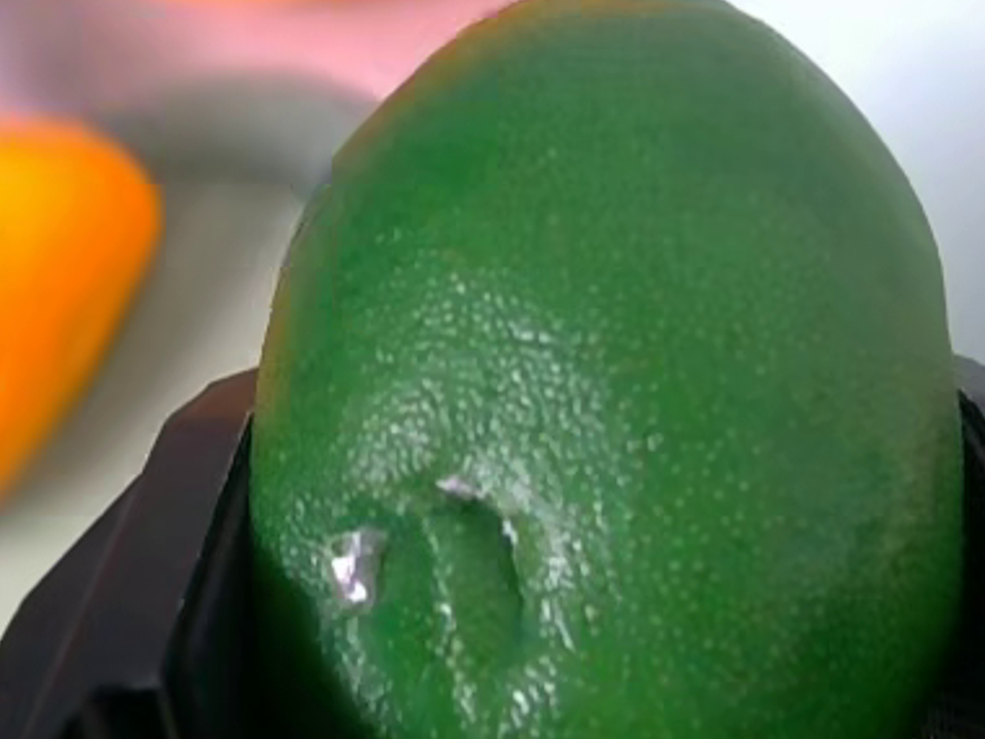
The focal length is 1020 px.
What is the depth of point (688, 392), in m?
0.06
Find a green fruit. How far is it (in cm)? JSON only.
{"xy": [605, 452], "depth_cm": 6.0}
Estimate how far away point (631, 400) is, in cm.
6.0
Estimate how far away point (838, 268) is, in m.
0.07
